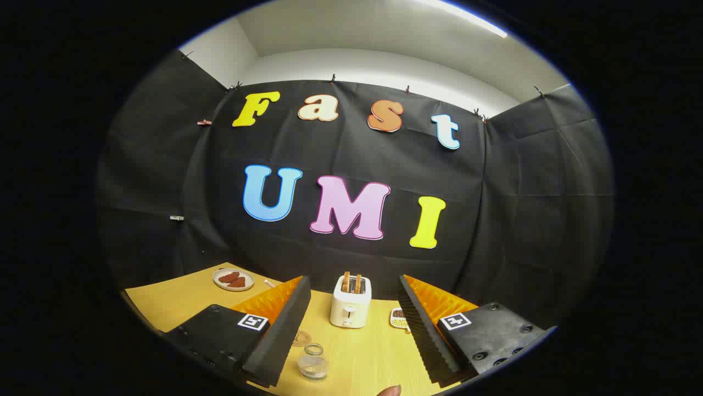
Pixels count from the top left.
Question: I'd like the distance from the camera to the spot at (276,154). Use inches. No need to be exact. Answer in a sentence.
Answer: Seen from the camera, the spot at (276,154) lies at a depth of 32 inches.

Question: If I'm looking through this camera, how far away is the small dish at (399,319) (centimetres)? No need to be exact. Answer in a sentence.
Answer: The camera sees the small dish at (399,319) at a depth of 53 centimetres.

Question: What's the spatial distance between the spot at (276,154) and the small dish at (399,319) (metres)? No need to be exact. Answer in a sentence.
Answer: Taking depth into account, the spot at (276,154) and the small dish at (399,319) are 1.01 metres apart.

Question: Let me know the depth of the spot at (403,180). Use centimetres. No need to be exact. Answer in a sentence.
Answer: The spot at (403,180) lies at roughly 85 centimetres from the camera.

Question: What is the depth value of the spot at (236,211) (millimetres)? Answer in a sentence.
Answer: The range from the camera to the spot at (236,211) is 794 millimetres.

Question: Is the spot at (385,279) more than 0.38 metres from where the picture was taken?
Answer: yes

